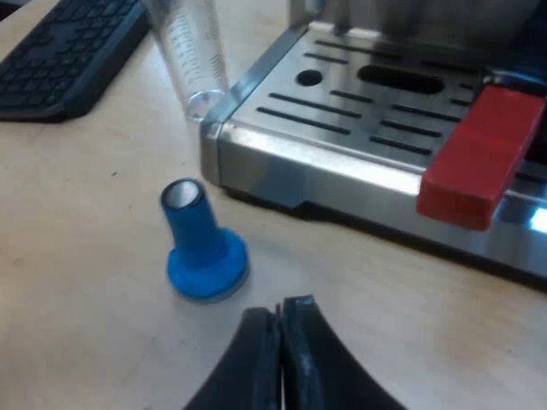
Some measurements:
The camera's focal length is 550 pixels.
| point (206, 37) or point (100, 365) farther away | point (206, 37) |
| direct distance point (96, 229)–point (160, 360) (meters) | 0.12 |
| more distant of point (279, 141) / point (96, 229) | point (96, 229) |
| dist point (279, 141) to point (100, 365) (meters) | 0.17 |
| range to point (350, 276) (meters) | 0.33 |
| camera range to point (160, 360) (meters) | 0.31 |
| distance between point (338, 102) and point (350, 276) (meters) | 0.11 |
